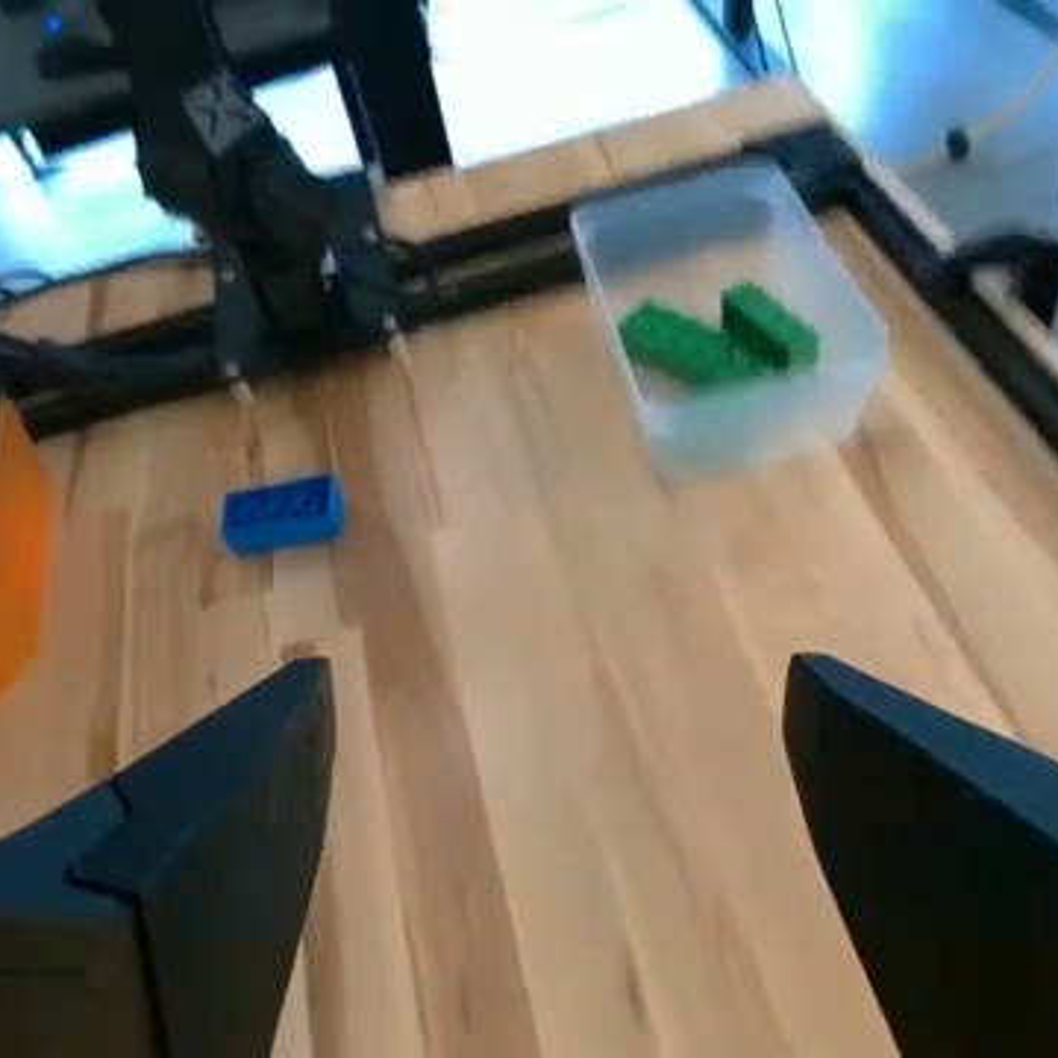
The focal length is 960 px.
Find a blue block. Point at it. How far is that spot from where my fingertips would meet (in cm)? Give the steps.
Where the fingertips would meet: at (571, 694), depth ≈ 10.9 cm
Blue block: at (274, 515), depth ≈ 53.2 cm
Ahead = object depth - fingertip depth = 53.2 - 10.9 = 42.3 cm
Right of the fingertips ≈ -12.4 cm
Down from the fingertips ≈ -2.7 cm
Straight-line distance = sqrt(ahead^2 + right^2 + down^2) = sqrt(42.3^2 + (-12.4)^2 + (-2.7)^2) = 44.2 cm
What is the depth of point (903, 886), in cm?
8.1
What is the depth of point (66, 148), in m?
0.88
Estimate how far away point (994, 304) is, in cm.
53.8
